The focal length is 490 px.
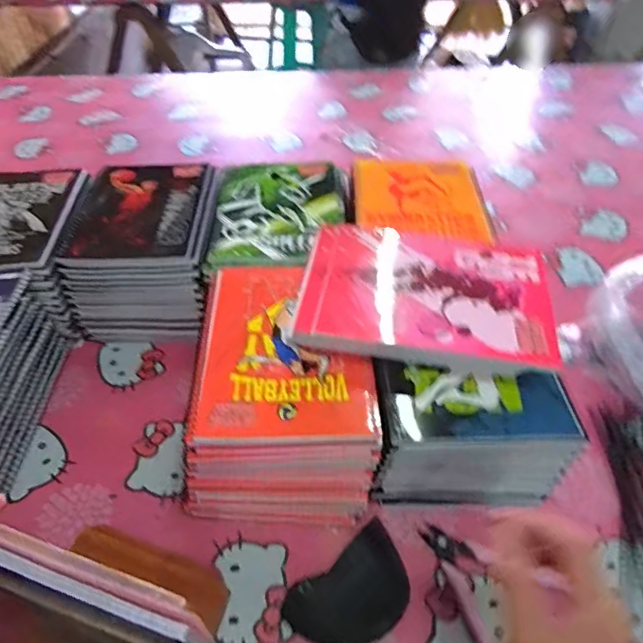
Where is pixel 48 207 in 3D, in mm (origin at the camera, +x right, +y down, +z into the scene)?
(-338, -141, 588)

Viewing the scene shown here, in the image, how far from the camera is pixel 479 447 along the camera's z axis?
0.398m

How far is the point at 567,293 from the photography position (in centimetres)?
67.5

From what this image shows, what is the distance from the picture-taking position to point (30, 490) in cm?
47.3

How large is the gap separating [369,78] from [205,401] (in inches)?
39.14

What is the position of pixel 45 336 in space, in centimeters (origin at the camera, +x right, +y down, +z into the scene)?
(-30.9, 1.7, 53.9)

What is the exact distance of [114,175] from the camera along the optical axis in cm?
62.8

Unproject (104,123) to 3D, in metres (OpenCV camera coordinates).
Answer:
(-0.448, -0.411, 0.979)

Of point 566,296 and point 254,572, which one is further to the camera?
point 566,296

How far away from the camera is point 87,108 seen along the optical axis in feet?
3.458

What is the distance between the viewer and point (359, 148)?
2.972 feet

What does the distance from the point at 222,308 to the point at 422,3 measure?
5.117 ft

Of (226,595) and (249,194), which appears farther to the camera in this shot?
(249,194)

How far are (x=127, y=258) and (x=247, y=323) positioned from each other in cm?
16.9

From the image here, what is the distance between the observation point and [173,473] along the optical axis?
487 mm

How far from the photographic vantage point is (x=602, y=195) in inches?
32.17

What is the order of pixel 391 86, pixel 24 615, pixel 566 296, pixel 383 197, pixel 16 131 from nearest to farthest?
pixel 24 615, pixel 383 197, pixel 566 296, pixel 16 131, pixel 391 86

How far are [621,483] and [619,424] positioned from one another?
6.5cm

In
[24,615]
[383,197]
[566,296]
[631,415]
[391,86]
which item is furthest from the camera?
[391,86]

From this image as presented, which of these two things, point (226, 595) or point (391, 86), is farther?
point (391, 86)

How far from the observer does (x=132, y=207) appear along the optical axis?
1.928 feet

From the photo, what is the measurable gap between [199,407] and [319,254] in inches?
7.53

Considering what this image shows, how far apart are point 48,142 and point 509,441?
956 mm
